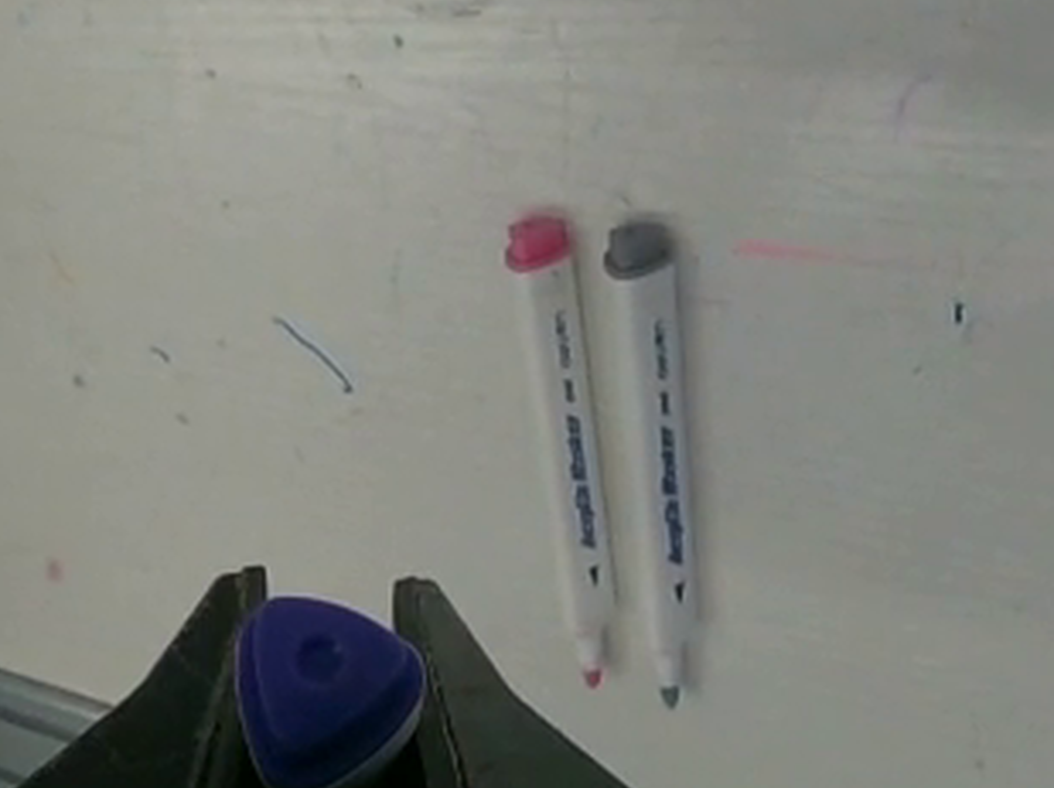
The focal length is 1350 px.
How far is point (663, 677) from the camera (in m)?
0.290
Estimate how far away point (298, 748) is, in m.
0.104
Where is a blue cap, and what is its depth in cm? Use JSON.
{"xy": [329, 687], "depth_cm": 10.8}
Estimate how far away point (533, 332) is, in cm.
26.2
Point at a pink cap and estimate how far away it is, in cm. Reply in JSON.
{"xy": [540, 233], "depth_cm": 25.8}
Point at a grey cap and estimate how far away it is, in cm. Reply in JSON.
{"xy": [639, 243], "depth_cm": 24.7}
